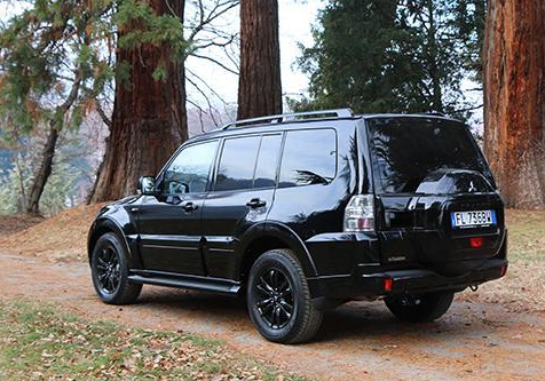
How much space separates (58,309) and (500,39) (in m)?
11.2

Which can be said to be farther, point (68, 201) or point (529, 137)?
point (68, 201)

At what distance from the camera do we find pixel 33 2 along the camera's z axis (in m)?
13.6

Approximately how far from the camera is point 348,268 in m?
5.93

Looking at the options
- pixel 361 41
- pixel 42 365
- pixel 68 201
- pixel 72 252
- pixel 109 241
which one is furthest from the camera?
pixel 68 201

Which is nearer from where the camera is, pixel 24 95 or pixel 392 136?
pixel 392 136

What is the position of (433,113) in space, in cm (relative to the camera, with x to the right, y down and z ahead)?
(146, -70, 670)

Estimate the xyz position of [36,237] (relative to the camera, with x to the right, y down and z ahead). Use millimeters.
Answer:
(-4966, 985, 15561)

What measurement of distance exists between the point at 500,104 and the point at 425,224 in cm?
1028

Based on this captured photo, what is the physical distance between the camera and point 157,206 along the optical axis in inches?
314

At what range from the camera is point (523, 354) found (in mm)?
6072

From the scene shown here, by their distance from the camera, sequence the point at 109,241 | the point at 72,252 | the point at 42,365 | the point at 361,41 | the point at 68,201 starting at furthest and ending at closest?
the point at 68,201 → the point at 361,41 → the point at 72,252 → the point at 109,241 → the point at 42,365

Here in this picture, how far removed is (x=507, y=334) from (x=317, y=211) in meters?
2.21

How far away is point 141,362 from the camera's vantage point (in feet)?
18.4

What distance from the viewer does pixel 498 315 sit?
25.3ft

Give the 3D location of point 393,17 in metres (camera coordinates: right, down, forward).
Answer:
(4.44, -6.35, 27.04)

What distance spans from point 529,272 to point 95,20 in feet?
27.6

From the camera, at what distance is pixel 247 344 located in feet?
21.0

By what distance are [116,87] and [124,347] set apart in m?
10.8

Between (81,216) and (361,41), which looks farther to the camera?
(361,41)

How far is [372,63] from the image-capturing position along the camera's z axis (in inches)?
1024

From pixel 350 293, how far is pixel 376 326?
1.39 meters

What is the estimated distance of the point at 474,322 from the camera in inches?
291
